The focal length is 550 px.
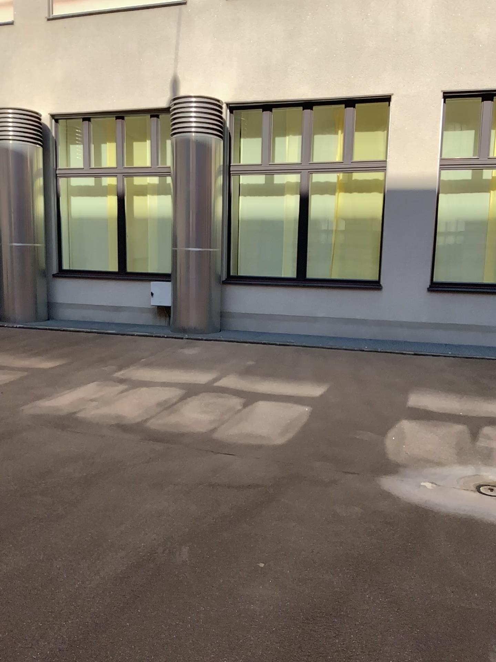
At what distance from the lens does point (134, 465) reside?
12.1 feet

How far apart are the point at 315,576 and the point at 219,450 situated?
164 cm

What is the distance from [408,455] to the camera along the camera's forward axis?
405cm

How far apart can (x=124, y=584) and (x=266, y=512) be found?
3.20 feet

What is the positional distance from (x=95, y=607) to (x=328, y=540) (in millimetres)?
1189

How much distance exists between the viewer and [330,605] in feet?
7.54

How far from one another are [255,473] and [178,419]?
1215 mm

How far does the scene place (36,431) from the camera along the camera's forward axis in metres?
4.26

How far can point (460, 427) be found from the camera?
15.0 ft

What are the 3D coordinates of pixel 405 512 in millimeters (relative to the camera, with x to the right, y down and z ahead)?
(907, 1059, 3207)

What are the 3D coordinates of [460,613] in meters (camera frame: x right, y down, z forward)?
(0.87, 1.17, 2.28)

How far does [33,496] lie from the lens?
319 centimetres

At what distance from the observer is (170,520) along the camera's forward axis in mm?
2977

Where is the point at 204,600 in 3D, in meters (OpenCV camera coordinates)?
(-0.19, 1.13, 2.31)

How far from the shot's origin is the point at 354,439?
4332mm

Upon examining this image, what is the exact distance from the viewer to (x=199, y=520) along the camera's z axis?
9.82 ft
